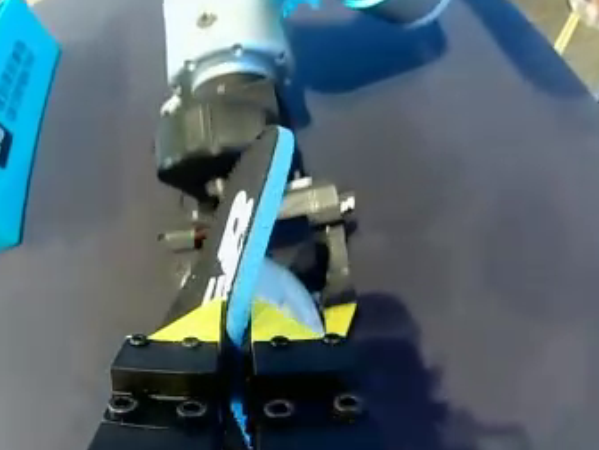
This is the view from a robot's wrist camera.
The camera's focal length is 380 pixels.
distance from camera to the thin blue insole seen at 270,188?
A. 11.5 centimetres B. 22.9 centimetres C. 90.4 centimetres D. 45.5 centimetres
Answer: A
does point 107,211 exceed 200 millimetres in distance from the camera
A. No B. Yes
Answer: B
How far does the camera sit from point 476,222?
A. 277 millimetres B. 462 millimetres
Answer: A
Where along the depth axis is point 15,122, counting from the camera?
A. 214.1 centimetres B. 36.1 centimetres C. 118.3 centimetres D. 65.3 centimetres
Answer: B
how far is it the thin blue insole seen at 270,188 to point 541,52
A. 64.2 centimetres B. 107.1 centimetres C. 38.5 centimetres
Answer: C
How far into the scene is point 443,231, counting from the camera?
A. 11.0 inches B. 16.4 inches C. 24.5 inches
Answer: A
